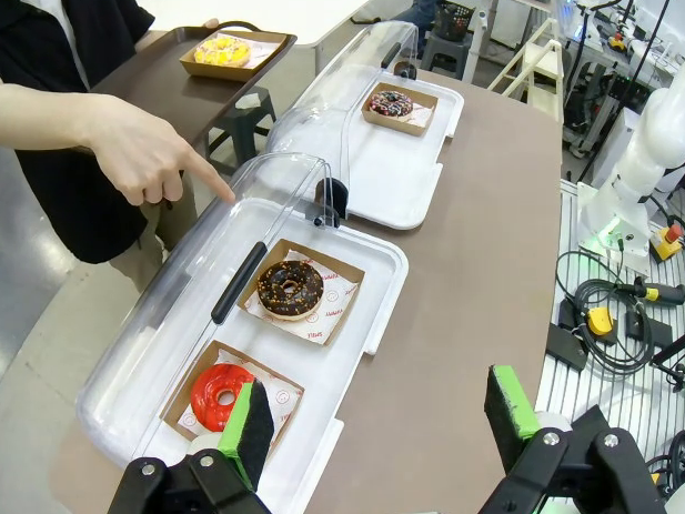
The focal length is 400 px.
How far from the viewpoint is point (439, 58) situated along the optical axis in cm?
240.9

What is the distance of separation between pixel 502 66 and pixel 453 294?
9.640 ft

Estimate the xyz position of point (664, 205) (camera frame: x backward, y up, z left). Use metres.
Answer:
(-1.826, 0.312, -1.912)

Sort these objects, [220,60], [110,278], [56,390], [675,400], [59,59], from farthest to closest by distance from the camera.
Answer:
[110,278]
[56,390]
[675,400]
[220,60]
[59,59]

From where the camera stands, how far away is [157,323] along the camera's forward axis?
1.739 feet

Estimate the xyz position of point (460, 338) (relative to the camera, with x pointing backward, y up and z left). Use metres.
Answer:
(-0.565, -0.118, -0.173)

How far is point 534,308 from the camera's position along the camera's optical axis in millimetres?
597

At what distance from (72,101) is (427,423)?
57.1cm

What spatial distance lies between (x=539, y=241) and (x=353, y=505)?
54.0 centimetres

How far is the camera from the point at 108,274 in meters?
1.595

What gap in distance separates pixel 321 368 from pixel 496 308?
288 millimetres

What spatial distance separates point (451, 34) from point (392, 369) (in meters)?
2.316

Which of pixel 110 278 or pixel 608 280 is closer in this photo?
pixel 608 280

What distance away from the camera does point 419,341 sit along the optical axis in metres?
0.560

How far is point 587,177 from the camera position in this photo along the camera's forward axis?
82.39 inches

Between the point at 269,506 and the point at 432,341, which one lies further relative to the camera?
the point at 432,341

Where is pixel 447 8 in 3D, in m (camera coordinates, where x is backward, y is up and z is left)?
(-1.978, 1.452, -0.616)

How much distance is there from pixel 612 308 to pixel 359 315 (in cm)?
61.1

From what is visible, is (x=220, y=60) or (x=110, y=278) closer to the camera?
(x=220, y=60)

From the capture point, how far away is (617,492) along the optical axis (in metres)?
0.062

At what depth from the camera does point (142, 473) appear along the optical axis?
0.085 meters

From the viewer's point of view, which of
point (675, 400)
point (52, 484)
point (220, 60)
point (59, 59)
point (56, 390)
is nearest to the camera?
point (52, 484)

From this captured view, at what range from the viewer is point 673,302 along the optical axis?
0.736 m
